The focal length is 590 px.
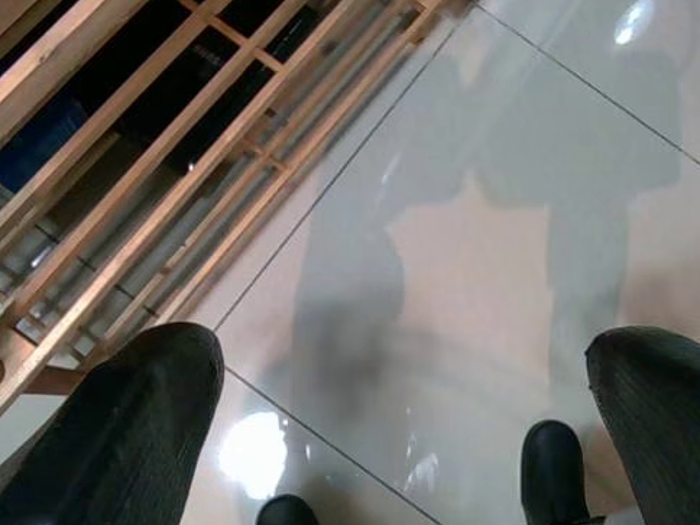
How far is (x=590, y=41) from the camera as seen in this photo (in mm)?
776

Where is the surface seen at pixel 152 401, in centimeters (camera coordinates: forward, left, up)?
(7.3, 2.5, -1.7)

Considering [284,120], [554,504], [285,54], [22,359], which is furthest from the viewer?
[284,120]

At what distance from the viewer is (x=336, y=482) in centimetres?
65.4

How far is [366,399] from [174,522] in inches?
23.72

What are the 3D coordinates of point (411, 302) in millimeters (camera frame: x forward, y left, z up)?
(695, -73, -48)

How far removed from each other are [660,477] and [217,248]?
0.634 meters

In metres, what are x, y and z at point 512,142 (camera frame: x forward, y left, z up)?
(0.742, -0.204, 0.150)

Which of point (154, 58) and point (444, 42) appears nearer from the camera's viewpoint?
point (154, 58)

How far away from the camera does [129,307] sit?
66.1 centimetres

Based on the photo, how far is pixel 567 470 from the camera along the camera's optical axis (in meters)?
0.622

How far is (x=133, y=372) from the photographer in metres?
0.074

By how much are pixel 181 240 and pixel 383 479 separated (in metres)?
0.359

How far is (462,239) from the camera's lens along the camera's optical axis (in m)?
0.714

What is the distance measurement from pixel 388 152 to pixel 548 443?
387 millimetres

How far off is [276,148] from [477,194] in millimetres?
249

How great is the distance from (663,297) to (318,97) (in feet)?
1.597

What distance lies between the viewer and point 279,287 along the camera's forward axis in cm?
68.8

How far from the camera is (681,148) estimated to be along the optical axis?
0.757 metres

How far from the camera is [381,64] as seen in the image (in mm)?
732

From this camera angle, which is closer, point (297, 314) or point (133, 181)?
point (133, 181)

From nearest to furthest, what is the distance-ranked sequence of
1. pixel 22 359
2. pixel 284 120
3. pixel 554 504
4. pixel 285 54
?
pixel 22 359 < pixel 285 54 < pixel 554 504 < pixel 284 120

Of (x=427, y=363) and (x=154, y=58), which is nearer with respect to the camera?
(x=154, y=58)
